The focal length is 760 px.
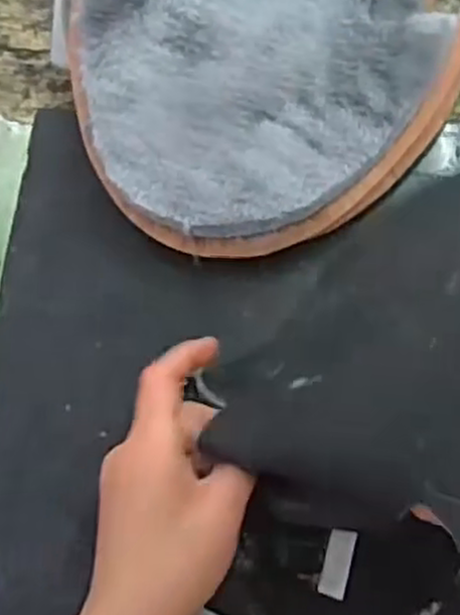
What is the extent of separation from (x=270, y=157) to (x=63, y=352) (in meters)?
0.16

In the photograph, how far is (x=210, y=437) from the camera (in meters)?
0.36

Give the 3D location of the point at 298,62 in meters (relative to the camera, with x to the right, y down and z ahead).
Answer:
(0.040, -0.144, 0.428)

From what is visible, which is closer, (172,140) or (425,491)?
(425,491)

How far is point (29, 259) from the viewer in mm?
468

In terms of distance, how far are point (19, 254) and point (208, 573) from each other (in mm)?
227

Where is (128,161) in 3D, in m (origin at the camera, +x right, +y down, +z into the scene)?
(-0.056, -0.082, 0.423)

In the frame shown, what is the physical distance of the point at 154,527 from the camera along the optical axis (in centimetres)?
33.3

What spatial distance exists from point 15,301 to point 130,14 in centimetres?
18.1

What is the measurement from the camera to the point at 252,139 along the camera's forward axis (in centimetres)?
42.0

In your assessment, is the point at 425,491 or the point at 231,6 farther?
the point at 231,6

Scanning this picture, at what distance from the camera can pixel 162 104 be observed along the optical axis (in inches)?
16.83

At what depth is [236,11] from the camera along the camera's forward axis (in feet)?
1.42

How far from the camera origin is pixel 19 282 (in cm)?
46.3

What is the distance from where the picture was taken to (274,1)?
1.410 ft

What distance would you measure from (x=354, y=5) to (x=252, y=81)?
7.8 centimetres

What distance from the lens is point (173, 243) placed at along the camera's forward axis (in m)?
0.43

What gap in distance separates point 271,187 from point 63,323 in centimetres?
14.7

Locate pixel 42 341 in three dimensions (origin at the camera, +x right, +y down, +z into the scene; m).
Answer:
(-0.106, 0.018, 0.451)

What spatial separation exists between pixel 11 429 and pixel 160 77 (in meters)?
0.21
